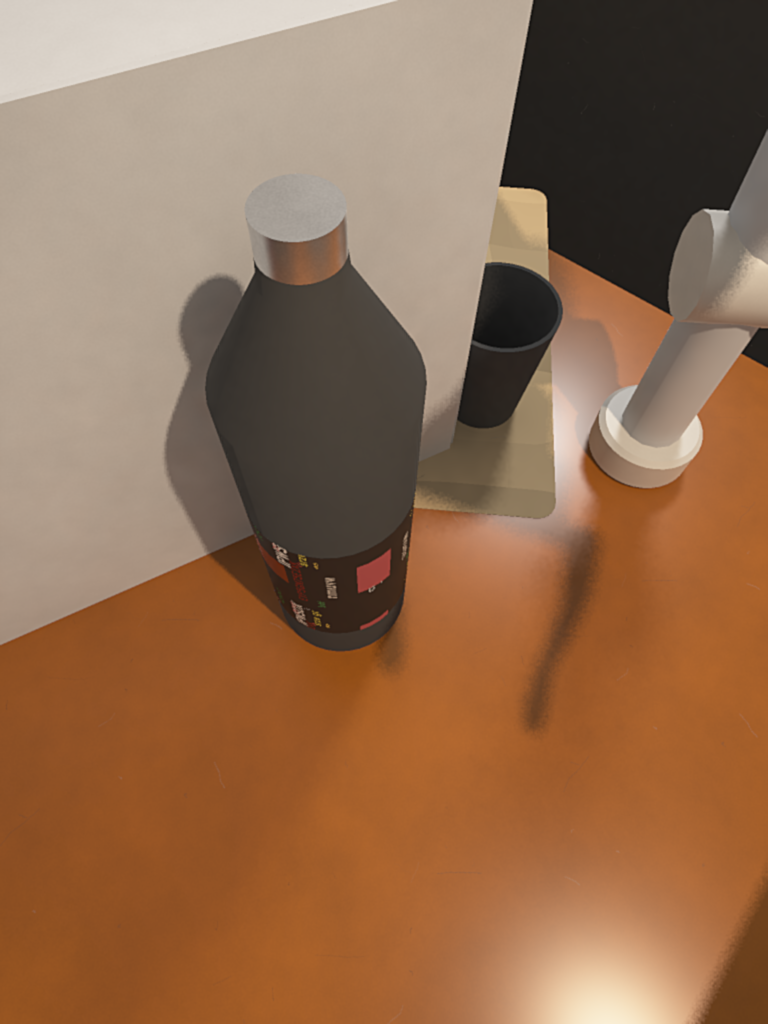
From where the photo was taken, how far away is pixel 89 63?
21.2 cm

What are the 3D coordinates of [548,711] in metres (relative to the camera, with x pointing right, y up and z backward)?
(0.107, -0.130, -0.434)

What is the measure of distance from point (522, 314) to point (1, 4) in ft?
1.182

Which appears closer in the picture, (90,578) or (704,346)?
(704,346)

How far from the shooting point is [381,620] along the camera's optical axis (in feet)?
1.390

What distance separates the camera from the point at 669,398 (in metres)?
0.443

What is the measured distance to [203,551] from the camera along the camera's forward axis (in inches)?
18.79

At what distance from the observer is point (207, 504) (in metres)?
0.431

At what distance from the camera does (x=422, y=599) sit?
1.540 ft

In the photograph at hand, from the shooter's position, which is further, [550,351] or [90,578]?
[550,351]

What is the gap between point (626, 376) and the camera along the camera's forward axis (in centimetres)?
56.4

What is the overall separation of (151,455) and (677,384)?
327 millimetres

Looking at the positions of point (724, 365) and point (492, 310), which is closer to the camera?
point (724, 365)

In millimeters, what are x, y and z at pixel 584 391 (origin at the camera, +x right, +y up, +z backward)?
(167, 100, -557)

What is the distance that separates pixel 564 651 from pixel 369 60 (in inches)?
14.04

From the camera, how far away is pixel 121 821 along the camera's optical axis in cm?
40.1

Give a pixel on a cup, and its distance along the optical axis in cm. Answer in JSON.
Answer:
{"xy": [507, 324], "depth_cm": 51.5}

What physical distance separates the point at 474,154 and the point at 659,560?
12.30 inches
